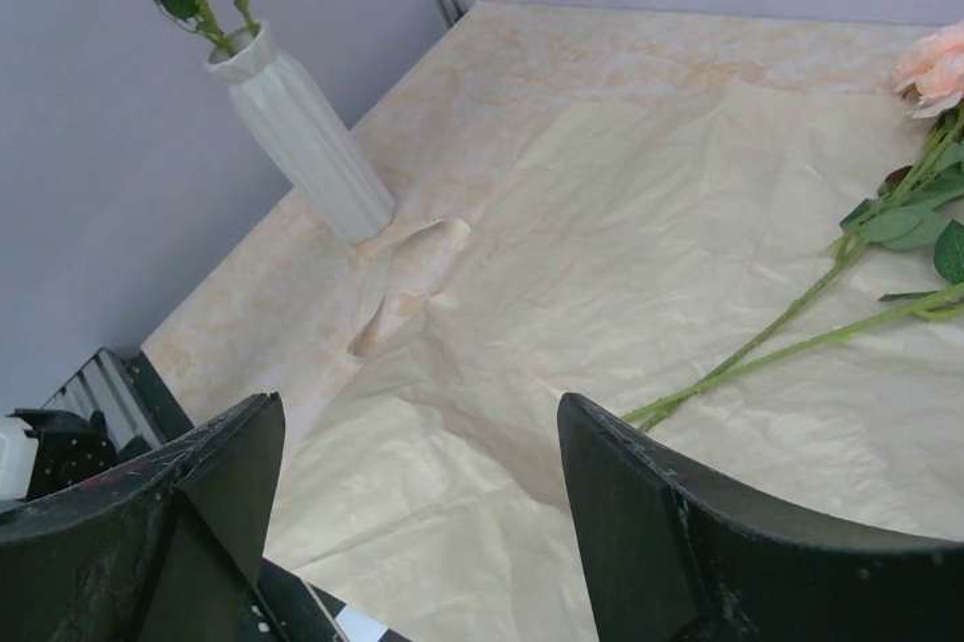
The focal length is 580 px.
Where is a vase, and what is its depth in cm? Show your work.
Location: (291, 119)
Edge pixels: (230, 37), (377, 233)
Apparent size = √((377 - 230)² + (233 - 37)²) = 245 px
True size ≈ 24.2 cm
Distance from the camera = focal length · true size / apparent size = 580 · 24.2 / 245 = 57.3 cm
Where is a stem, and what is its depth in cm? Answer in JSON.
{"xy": [838, 333], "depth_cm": 38.1}
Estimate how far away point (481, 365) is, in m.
0.50
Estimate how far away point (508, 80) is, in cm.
72.3
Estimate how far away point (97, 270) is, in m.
0.75
